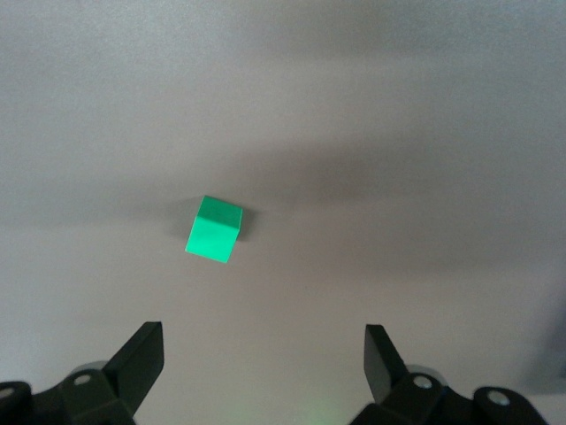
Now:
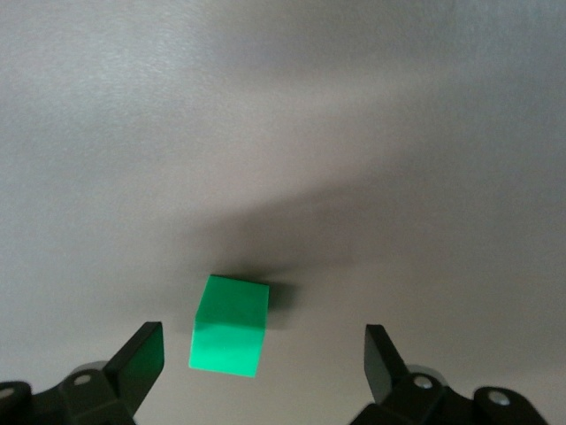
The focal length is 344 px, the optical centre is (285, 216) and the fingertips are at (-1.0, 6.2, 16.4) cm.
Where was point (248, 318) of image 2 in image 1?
[229, 222]
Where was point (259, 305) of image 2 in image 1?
[236, 216]
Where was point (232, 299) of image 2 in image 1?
[219, 211]
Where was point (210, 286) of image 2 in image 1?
[205, 202]
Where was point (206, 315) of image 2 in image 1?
[203, 217]
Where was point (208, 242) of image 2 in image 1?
[209, 172]
